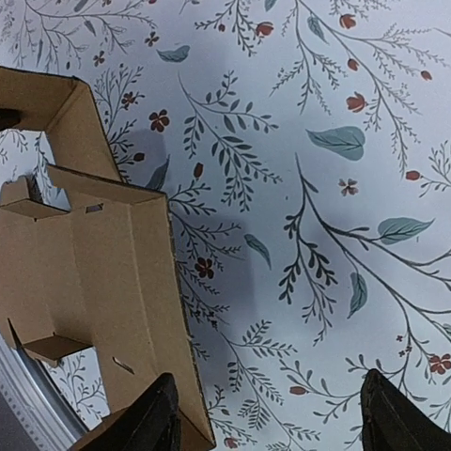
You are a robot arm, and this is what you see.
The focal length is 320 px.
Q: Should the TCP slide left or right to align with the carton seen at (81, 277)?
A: left
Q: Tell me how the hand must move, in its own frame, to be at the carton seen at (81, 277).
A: 14.0 centimeters to the left, 3.9 centimeters down, 11.4 centimeters forward
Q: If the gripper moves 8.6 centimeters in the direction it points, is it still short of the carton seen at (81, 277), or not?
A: Yes
